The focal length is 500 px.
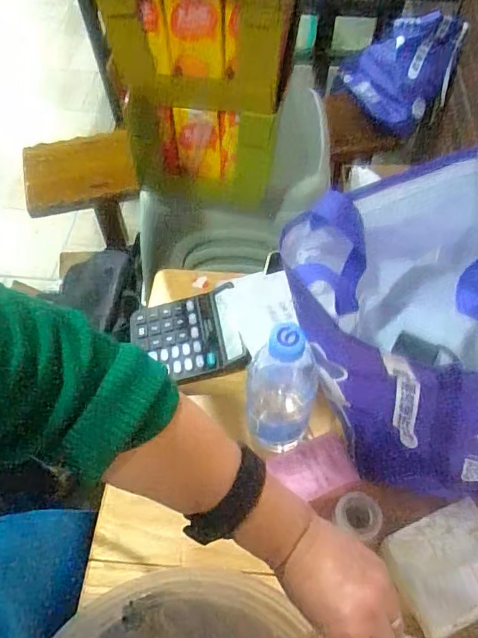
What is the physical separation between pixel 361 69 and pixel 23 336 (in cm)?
131.5

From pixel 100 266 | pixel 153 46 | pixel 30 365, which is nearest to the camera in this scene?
pixel 30 365

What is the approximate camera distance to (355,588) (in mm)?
346

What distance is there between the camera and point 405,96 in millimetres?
1280

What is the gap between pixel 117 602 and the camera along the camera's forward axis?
1.352 feet

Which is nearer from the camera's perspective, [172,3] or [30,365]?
[30,365]

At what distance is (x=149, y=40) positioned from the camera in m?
0.529

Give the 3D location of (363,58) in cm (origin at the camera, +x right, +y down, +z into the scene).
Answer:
(32.5, -67.9, 129.6)

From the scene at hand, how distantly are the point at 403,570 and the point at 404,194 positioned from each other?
34.5 cm

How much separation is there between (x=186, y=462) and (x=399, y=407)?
20.6cm

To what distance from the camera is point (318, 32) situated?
5.139 feet

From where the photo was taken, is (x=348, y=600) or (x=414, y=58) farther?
(x=414, y=58)

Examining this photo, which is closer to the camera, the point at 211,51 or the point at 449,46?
the point at 211,51

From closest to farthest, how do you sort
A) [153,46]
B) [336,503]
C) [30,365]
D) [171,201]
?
[30,365], [336,503], [153,46], [171,201]

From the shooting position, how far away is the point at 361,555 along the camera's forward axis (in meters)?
0.373

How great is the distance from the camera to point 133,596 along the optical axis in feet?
1.360

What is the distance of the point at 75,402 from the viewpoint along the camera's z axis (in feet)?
0.931

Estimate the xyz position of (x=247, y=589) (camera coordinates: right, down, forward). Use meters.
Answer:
(0.007, 0.233, 0.424)

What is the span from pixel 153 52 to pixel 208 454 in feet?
1.435

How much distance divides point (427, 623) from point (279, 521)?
20.1 cm

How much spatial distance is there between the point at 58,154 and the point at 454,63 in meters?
1.004

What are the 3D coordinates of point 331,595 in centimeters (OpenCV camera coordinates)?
(6.5, 19.3, 34.2)

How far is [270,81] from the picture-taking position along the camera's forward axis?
525 mm
